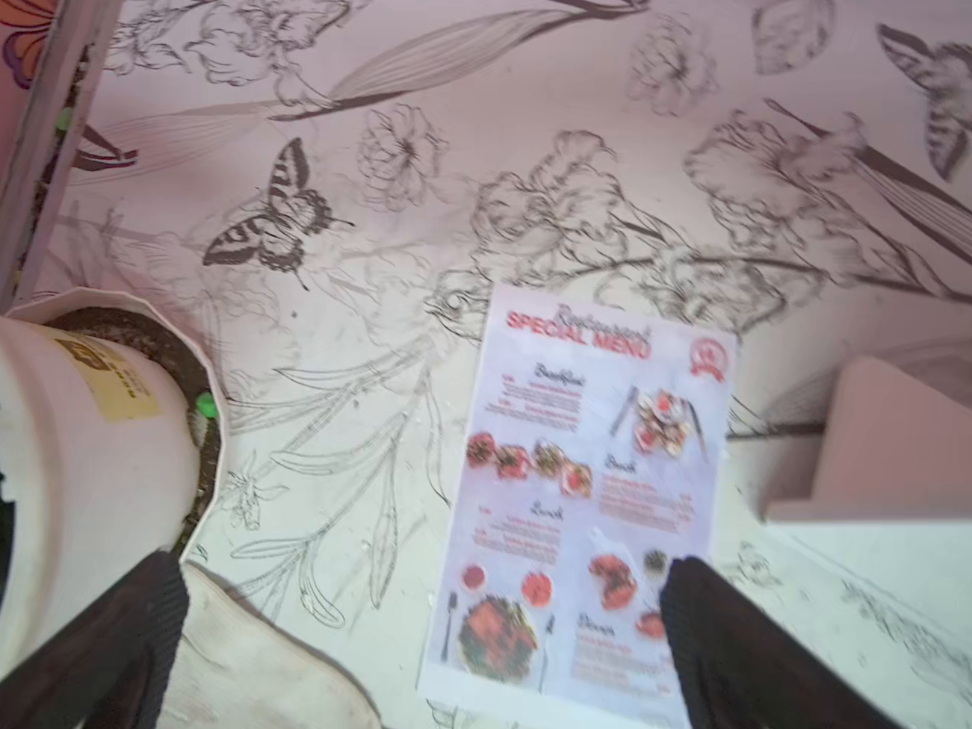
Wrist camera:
Say whether the menu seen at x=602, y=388 is left of the gripper. (Y/N) N
Would the menu remain out ahead of the end effector after it moves 20 cm forward? (Y/N) N
